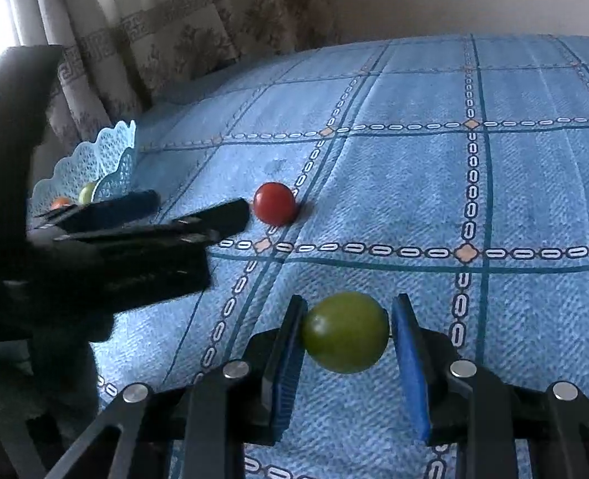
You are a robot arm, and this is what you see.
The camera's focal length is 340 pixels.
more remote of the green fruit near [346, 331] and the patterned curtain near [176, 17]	patterned curtain
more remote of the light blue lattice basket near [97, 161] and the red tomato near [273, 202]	light blue lattice basket
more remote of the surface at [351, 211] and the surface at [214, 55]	surface at [214, 55]
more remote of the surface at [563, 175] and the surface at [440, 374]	surface at [563, 175]
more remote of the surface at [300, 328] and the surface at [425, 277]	surface at [425, 277]
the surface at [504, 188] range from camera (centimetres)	18.1
